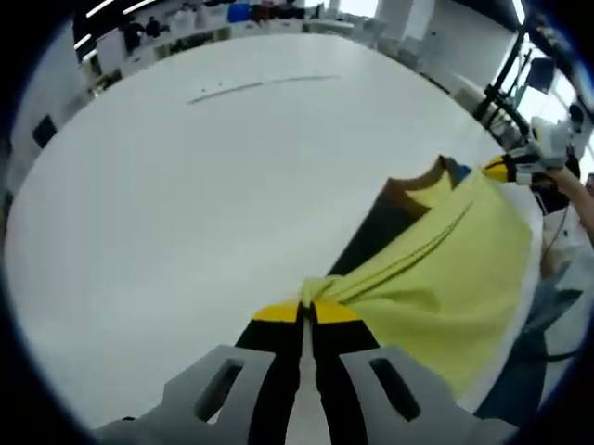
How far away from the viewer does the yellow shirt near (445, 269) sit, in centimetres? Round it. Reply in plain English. Looking through the camera, the yellow shirt near (445, 269) is about 15 cm away.
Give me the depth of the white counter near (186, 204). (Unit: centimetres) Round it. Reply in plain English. The white counter near (186, 204) is at a depth of 15 cm.
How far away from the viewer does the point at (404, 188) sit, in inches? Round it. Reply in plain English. The estimated depth of the point at (404, 188) from the camera is 7 in.
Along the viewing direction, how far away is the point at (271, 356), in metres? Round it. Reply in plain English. From where the picture was taken, the point at (271, 356) is about 0.06 m away.
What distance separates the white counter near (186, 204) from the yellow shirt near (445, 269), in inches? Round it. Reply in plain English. As the crow flies, the white counter near (186, 204) to the yellow shirt near (445, 269) is 10 in.
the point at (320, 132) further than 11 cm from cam yes
